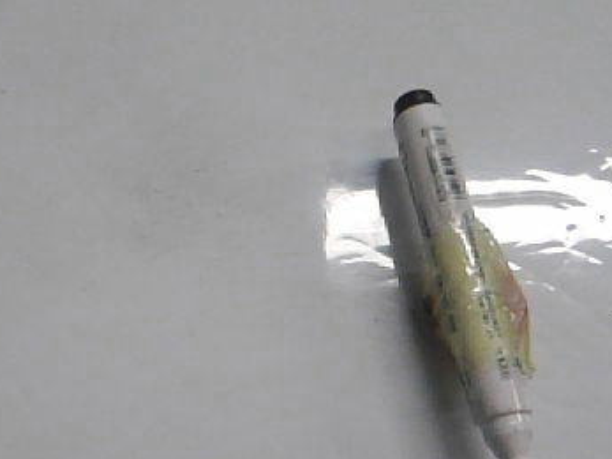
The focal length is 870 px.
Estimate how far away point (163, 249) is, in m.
0.28
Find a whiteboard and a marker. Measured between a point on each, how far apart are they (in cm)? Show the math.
Whiteboard: pixel (53, 323), depth: about 26.7 cm
Marker: pixel (470, 286), depth: about 24.6 cm
Difference in the image plane: about 12.3 cm
Depth difference = 26.7 - 24.6 = 2.1 cm
Total distance = sqrt(difference in the image plane^2 + depth difference^2) = sqrt(12.3^2 + 2.1^2) = 12.5 cm
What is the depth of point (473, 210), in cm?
25.7
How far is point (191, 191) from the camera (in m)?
0.28
